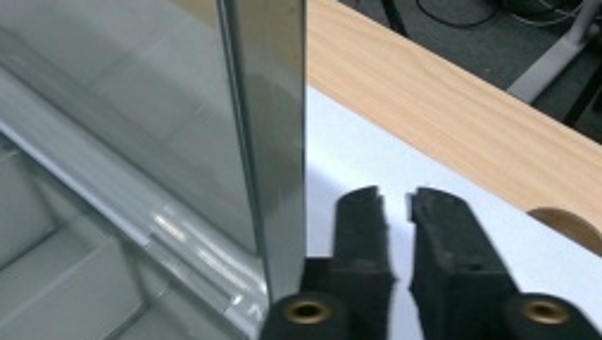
Query: The spot at pixel (398, 110): more than 20 centimetres from the lens or not? Write 1 for yes and 0 for no.
Result: 1
Query: What is the depth value of the spot at pixel (174, 253) (centimeters)? Number only.
Result: 14
Query: Work out how far the sheet at (565, 274) is from the camera's viewpoint. Report lengths in centimeters. Number only.
Result: 19
Query: Give me the range from the camera to the spot at pixel (372, 179). Report lengths in centimeters. Number only.
Result: 22
Query: Work out how far the spot at pixel (63, 184) is from the camera's viewpoint. Report lengths in centimeters. Number only.
Result: 16
Query: Is the spot at pixel (141, 246) less than 20 centimetres out from the lens? Write 1 for yes and 0 for no.
Result: 1
Query: The sheet at (565, 274) to the spot at pixel (141, 246), how far (centimeters)? Number only.
Result: 16
